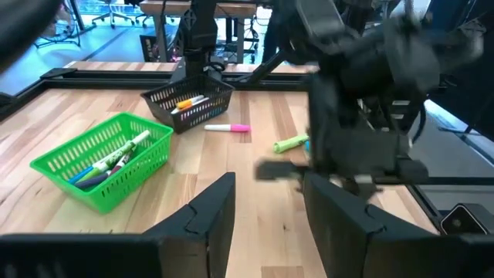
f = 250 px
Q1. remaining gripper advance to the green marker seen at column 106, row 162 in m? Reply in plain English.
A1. The fingertips would draw even with the green marker seen at column 106, row 162 after a forward move of 0.233 m.

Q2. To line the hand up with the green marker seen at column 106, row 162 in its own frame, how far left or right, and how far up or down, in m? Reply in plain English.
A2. The sideways and vertical offset from the gripper's axis to the green marker seen at column 106, row 162 is 0.218 m to the left and 0.097 m down.

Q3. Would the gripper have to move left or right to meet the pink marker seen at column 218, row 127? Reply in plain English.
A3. The lateral correction needed for the pink marker seen at column 218, row 127 is to the left.

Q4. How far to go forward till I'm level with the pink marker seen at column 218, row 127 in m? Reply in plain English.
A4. The along-axis distance from the fingertips to the pink marker seen at column 218, row 127 works out to 0.364 m.

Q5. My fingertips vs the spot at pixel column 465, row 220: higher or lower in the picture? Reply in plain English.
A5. The fingertips are higher in the picture.

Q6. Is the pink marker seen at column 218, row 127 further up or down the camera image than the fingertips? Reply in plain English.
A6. The pink marker seen at column 218, row 127 is further up in the camera image.

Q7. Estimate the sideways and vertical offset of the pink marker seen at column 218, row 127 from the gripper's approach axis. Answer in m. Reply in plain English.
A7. Aligning the claw with the pink marker seen at column 218, row 127 in the end effector's frame takes 0.069 m to the left and 0.084 m down.

